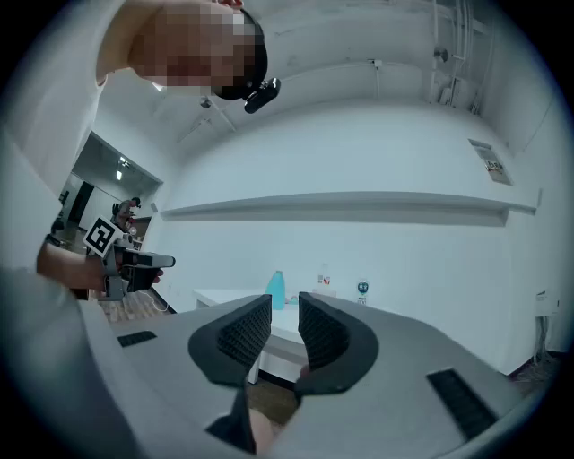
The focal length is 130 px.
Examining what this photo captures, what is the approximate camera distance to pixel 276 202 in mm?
1231

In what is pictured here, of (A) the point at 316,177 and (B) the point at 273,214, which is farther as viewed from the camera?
(B) the point at 273,214

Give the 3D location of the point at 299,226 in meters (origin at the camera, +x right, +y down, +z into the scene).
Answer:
(0.129, -0.010, 1.127)

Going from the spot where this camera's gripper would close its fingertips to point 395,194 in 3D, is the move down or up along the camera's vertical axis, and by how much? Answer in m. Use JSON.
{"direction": "up", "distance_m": 0.284}

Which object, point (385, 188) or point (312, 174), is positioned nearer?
point (385, 188)

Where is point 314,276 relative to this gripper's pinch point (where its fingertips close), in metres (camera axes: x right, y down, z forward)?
(0.227, 0.298, 0.821)

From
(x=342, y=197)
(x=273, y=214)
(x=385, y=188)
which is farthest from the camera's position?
(x=273, y=214)

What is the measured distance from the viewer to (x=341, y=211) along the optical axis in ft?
3.36

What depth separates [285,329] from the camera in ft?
0.95

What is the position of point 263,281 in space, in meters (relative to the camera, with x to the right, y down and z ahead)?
(-0.169, 0.443, 1.071)

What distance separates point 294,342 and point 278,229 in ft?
3.18

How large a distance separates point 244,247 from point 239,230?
0.714 feet

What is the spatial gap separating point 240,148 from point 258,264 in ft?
5.48

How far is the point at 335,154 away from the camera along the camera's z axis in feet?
3.48

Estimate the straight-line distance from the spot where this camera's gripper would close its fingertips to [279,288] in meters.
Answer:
0.41

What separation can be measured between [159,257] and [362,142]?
4.913 feet

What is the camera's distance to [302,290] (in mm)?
924

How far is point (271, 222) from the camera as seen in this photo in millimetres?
1255

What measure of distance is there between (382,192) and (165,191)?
4017 mm

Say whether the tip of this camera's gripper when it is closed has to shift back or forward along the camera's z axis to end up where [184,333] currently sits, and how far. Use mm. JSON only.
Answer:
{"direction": "back", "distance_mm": 60}

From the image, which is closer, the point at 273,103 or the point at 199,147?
the point at 273,103

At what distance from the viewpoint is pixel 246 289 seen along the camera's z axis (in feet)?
3.63

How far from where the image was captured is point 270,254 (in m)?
1.14

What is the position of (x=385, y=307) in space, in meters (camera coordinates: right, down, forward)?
(0.641, 0.502, 0.665)

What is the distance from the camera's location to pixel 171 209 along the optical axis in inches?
82.99

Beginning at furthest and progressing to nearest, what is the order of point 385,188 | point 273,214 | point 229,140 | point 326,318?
point 229,140 > point 273,214 > point 385,188 > point 326,318

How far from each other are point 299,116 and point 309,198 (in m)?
1.40
